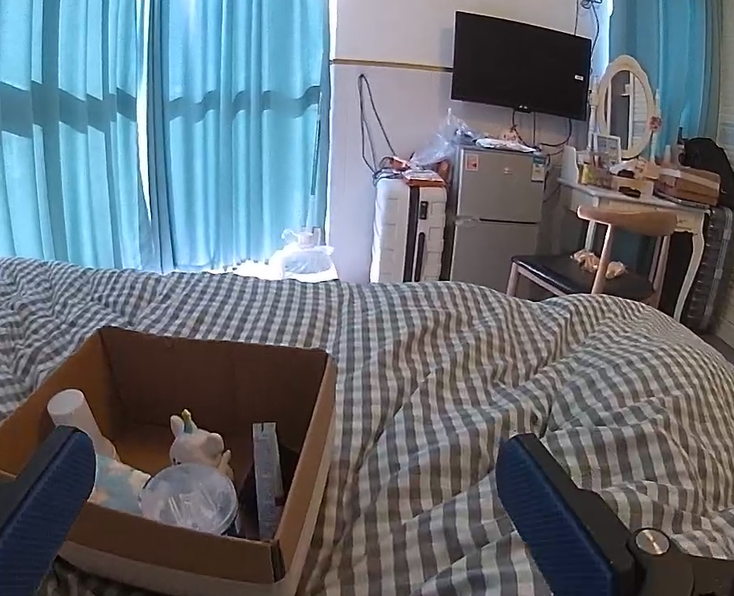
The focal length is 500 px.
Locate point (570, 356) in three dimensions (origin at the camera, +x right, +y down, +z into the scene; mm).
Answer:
(270, 76, 614)

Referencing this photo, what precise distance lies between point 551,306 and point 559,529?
72.2 centimetres

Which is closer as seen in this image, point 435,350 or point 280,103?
point 435,350

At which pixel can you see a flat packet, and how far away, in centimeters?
[267,467], 32.2 centimeters

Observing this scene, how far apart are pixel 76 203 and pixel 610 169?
2386 millimetres

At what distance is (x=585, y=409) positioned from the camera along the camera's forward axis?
44.9 cm

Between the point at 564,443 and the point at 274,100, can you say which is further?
the point at 274,100

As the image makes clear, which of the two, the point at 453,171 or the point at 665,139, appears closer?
the point at 453,171

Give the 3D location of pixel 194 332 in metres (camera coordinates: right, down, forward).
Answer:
(-0.219, 0.045, 0.603)

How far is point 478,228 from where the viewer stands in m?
2.08

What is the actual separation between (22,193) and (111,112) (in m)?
0.70

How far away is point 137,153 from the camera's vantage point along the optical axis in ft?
7.01

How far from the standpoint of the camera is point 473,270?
2132 mm

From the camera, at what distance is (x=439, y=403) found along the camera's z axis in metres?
0.50

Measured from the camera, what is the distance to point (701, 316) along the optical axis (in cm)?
227.7

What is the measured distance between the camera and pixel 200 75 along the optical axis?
2185 millimetres

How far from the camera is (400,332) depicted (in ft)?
1.97

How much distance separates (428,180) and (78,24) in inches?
59.35
